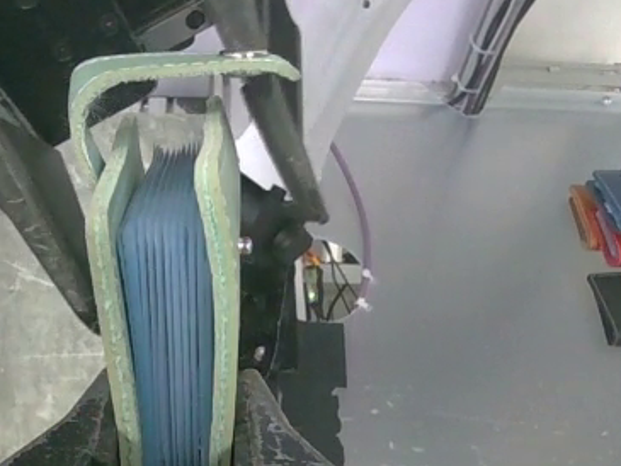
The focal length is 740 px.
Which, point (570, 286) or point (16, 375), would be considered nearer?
point (16, 375)

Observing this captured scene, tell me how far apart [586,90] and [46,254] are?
2.919ft

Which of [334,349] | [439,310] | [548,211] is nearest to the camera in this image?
[334,349]

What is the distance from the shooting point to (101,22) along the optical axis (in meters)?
0.198

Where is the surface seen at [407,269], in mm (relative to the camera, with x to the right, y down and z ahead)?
(93, 37, 738)

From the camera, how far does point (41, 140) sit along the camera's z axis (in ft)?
0.629

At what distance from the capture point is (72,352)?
631 mm

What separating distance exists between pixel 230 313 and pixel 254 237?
18.88 inches

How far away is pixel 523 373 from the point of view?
686 millimetres

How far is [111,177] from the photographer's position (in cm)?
10.9

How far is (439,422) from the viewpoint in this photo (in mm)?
641

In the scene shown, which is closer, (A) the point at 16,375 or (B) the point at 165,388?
(B) the point at 165,388

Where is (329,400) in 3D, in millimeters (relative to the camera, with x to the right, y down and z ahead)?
(15, 145, 631)

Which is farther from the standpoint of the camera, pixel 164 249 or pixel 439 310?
pixel 439 310

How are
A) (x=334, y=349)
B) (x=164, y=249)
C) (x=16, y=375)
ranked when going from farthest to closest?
(x=334, y=349) > (x=16, y=375) > (x=164, y=249)

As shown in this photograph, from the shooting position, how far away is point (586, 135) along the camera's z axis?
35.22 inches

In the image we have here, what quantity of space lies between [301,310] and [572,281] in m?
0.276

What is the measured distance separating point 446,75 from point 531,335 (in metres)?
0.345

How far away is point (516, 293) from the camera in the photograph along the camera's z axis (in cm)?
73.9

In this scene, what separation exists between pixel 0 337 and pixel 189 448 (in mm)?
599

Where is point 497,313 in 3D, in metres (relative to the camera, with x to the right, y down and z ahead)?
(0.176, 0.079, 0.722)

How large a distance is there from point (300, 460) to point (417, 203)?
2.345 ft

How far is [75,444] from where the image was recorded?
93 millimetres
